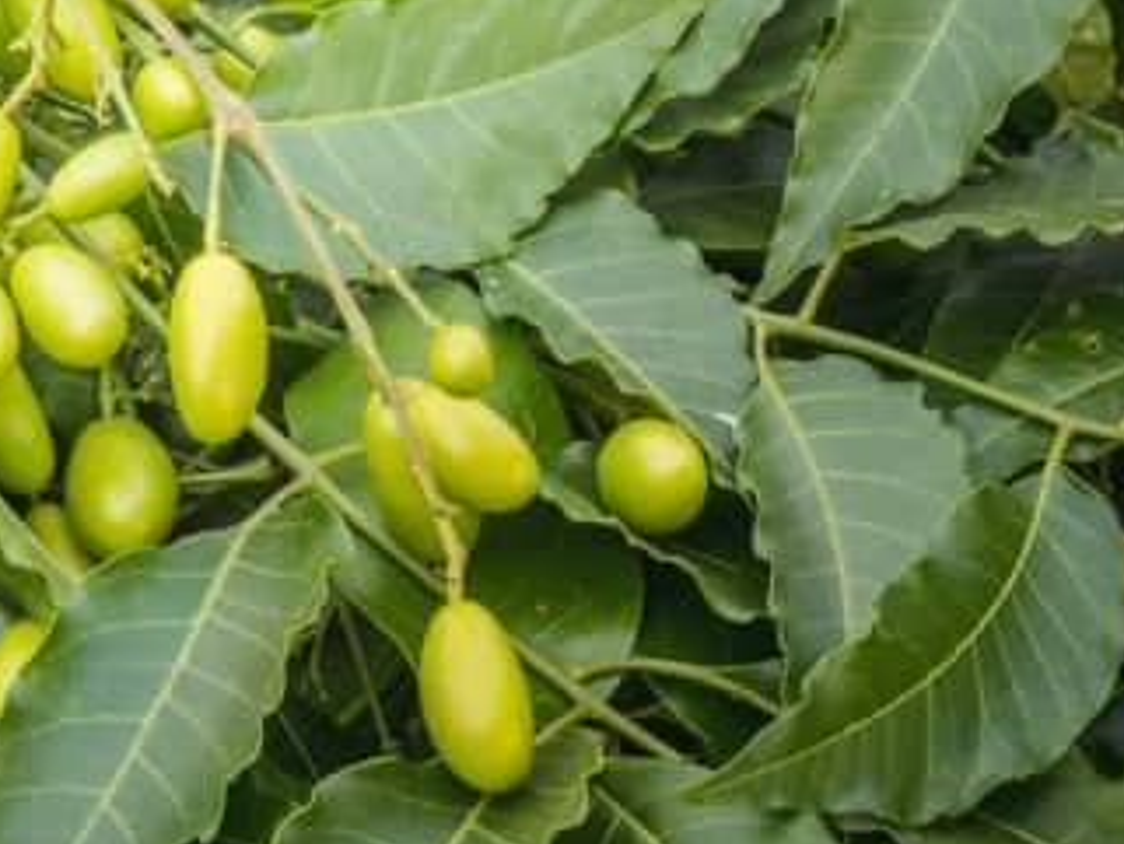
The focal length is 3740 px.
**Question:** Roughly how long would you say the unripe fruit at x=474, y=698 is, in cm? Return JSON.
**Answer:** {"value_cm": 1.7}

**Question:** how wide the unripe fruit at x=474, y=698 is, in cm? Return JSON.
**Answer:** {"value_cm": 0.9}

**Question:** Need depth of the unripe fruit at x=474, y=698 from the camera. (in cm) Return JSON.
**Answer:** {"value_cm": 32.6}

